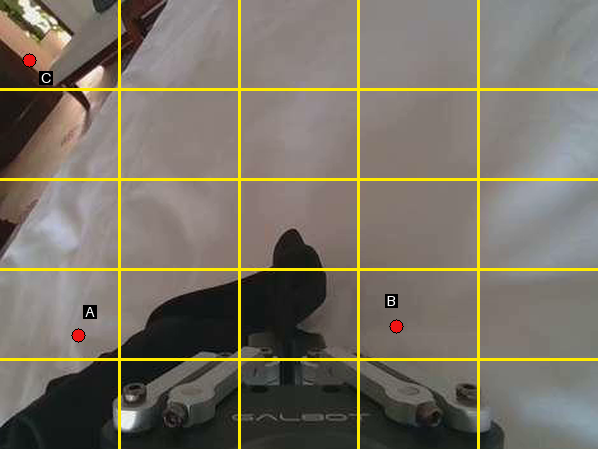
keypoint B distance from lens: 20.3 cm.
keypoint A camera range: 33.7 cm.
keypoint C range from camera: 451.3 cm.
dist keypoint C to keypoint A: 508.4 cm.
